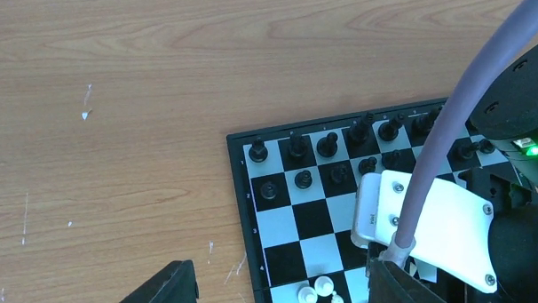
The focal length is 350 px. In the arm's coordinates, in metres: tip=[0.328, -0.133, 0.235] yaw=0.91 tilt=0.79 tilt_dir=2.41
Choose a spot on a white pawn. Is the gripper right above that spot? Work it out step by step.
White pawn: at (306, 295)
Going straight down, the gripper lands at: (265, 284)
Offset right in the image ≈ 0.034 m
Offset up in the image ≈ -0.008 m
Image right, in the arm's axes = (cos(yaw), sin(yaw)) = (cos(0.91), sin(0.91)) = (0.614, 0.790)
Image up, in the arm's axes = (-sin(yaw), cos(yaw)) = (-0.790, 0.614)
Move = offset right × image right + offset up × image up = 0.034 × (0.614, 0.790) + (-0.008) × (-0.790, 0.614) = (0.027, 0.022) m
New position = tip + move = (0.328, -0.133) + (0.027, 0.022) = (0.355, -0.111) m
Length of the move = √(0.027² + 0.022²) = 0.035 m
Lined up (within 0.02 m)? 0.035 ≥ 0.02, so no
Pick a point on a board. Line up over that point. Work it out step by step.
Board: at (296, 231)
Going straight down, the gripper lands at: (265, 284)
Offset right in the image ≈ 0.027 m
Offset up in the image ≈ 0.044 m
Image right, in the arm's axes = (cos(yaw), sin(yaw)) = (cos(0.91), sin(0.91)) = (0.614, 0.790)
Image up, in the arm's axes = (-sin(yaw), cos(yaw)) = (-0.790, 0.614)
Move = offset right × image right + offset up × image up = 0.027 × (0.614, 0.790) + 0.044 × (-0.790, 0.614) = (-0.018, 0.048) m
New position = tip + move = (0.328, -0.133) + (-0.018, 0.048) = (0.310, -0.085) m
Length of the move = √((-0.018)² + 0.048²) = 0.051 m
Lined up already (within 0.02 m)? 0.051 ≥ 0.02, so no
